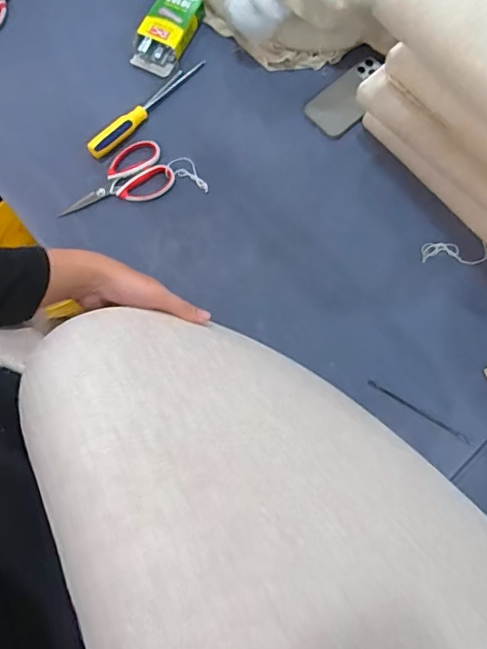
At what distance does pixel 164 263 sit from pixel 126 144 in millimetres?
209

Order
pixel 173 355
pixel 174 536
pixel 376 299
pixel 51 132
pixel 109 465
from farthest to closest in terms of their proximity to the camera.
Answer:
pixel 51 132
pixel 376 299
pixel 173 355
pixel 109 465
pixel 174 536

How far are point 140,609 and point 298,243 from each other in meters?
0.555

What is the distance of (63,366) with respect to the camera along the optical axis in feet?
1.240

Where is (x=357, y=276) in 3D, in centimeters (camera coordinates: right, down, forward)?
(17.1, -7.5, 71.3)

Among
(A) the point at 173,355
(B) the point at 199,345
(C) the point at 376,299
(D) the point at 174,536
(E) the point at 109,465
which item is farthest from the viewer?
(C) the point at 376,299

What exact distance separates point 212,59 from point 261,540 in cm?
75.4

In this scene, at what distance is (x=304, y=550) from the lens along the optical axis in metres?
0.302

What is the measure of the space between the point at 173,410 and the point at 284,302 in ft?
1.253

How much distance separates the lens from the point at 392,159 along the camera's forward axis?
0.744 m

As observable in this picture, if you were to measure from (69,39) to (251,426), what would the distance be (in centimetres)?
78.7

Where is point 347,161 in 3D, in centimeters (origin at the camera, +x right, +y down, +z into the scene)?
(17.0, -26.5, 74.0)

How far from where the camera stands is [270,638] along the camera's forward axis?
0.241 meters

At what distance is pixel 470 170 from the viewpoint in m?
0.610

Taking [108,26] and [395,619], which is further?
[108,26]

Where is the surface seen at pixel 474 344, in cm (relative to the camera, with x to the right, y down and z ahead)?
(34.1, 2.6, 71.6)

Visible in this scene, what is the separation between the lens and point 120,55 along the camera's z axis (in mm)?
783

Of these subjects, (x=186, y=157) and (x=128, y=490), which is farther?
(x=186, y=157)

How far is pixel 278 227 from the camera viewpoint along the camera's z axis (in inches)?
28.58

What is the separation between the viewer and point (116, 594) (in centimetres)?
25.1

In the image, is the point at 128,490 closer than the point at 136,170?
Yes

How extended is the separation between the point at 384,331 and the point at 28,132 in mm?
682

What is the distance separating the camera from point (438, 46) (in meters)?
0.460
